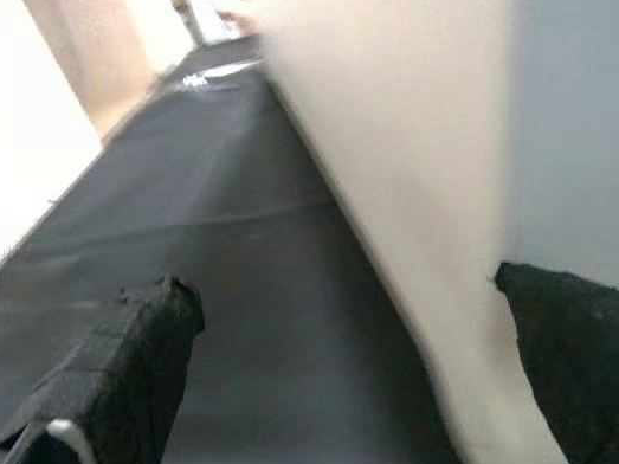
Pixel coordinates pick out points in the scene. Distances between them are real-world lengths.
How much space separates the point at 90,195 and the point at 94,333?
0.462 metres

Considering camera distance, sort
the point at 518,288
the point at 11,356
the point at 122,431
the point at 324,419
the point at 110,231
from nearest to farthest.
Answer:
the point at 122,431 → the point at 518,288 → the point at 324,419 → the point at 11,356 → the point at 110,231

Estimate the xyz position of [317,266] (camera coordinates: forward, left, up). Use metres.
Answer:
(0.313, -0.006, -0.023)

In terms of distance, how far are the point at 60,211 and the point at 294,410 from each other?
361 millimetres

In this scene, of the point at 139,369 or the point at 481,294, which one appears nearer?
the point at 139,369

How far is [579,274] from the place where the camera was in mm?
104

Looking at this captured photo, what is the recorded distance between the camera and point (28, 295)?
36.1 centimetres

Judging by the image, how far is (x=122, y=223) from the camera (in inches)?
16.87

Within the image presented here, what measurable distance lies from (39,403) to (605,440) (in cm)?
7.8

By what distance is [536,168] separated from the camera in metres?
0.090

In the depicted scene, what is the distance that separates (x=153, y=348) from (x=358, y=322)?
0.635 feet

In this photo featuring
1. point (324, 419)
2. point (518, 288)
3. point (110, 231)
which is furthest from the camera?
point (110, 231)

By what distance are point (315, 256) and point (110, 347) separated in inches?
10.04

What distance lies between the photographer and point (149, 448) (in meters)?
0.074

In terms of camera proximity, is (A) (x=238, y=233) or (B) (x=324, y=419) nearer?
(B) (x=324, y=419)

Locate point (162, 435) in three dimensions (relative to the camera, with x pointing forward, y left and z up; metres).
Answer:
(0.079, 0.024, -0.034)

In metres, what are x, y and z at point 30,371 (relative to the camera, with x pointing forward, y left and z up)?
(0.287, 0.166, -0.083)

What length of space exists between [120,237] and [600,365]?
1.297 feet

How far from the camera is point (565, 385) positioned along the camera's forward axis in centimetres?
7.7

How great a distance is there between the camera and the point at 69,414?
59mm

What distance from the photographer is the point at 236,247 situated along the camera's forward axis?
0.356 m

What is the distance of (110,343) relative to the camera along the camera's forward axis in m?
0.071
